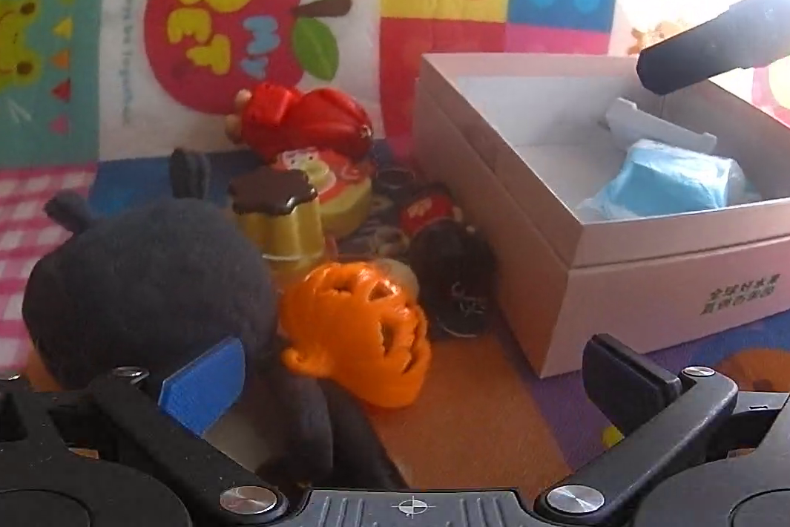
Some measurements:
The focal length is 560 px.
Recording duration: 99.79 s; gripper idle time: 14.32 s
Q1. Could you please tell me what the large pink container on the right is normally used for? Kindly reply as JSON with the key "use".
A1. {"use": "storing or packaging items"}

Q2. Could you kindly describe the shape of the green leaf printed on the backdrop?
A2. A pointed oval

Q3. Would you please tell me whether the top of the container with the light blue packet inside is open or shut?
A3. The top of the container is open.

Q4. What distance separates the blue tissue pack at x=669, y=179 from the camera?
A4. ~24.8 cm

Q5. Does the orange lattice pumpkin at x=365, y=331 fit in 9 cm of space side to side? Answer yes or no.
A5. Yes

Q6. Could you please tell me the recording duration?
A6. The recording duration is 99.79 s.

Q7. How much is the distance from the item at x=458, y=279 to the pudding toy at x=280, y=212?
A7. ~7.8 cm

